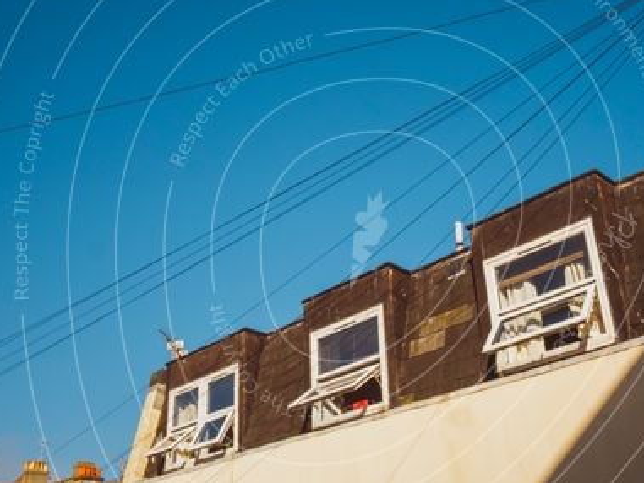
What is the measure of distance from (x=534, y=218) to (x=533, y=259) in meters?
0.49

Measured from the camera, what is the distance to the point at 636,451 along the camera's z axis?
5.62 m

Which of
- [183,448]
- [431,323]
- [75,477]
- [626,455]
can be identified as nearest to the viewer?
[626,455]

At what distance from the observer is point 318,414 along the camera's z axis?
909 cm

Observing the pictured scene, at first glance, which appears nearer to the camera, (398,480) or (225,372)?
(398,480)

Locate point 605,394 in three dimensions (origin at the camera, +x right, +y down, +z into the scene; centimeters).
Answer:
(276, 149, 602)

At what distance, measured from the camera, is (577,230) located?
7.21m

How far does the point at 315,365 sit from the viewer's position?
9.58m

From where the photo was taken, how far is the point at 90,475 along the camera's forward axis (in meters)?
30.5

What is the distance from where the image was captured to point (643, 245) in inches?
268

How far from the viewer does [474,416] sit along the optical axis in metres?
6.96

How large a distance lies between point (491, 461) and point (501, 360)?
48.3 inches

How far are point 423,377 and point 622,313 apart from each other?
2575mm

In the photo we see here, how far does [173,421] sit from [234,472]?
2486 mm

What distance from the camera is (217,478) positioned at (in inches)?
373

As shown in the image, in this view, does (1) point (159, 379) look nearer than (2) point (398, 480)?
No

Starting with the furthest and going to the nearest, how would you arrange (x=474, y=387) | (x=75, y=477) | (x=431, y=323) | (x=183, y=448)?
(x=75, y=477) → (x=183, y=448) → (x=431, y=323) → (x=474, y=387)

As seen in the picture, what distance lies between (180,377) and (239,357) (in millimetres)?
1541

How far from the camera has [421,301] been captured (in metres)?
8.85

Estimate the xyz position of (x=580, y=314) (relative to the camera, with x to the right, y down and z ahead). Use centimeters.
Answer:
(275, 79, 667)

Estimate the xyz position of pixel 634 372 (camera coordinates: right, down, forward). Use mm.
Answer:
(3001, 1263, 5945)

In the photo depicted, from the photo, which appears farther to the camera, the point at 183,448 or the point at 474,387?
the point at 183,448

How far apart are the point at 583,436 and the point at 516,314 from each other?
65.9 inches
